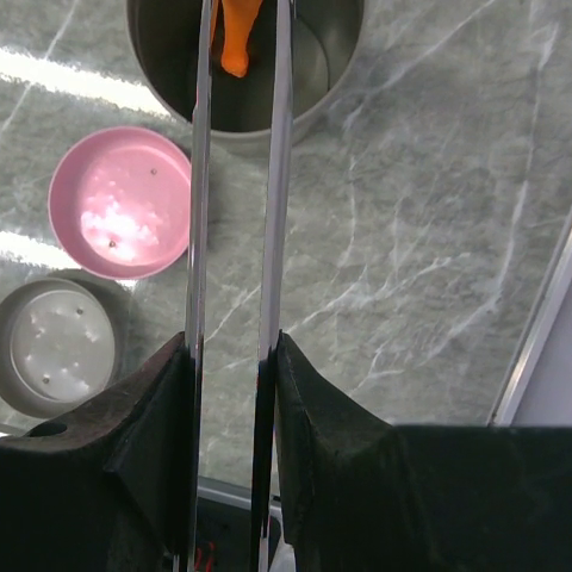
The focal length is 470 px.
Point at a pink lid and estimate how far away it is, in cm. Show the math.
Pixel: (118, 191)
Edge pixels: (119, 128), (119, 278)
Apparent size = 278 - 128 = 150 px
Physical size ≈ 11.1 cm
Distance from the camera = focal length · physical size / apparent size = 470 · 11.1 / 150 = 34.8 cm
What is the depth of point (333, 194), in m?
0.361
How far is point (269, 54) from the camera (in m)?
0.337
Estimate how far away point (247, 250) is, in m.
0.374
